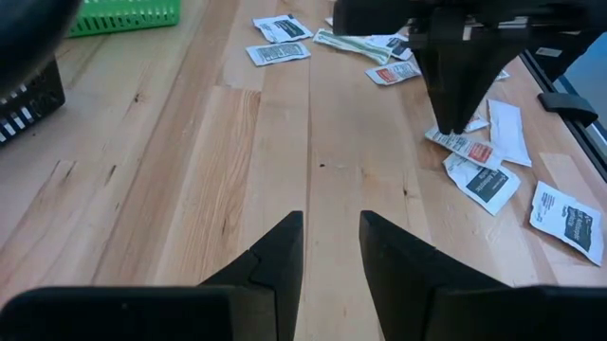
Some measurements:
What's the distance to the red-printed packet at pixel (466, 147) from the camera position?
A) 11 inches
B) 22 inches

A

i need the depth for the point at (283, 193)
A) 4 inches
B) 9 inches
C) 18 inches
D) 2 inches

B

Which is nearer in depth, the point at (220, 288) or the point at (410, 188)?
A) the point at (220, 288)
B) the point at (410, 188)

A

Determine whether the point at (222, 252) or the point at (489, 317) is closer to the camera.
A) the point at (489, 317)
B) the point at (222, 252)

A

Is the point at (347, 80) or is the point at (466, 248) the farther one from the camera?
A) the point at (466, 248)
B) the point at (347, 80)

B

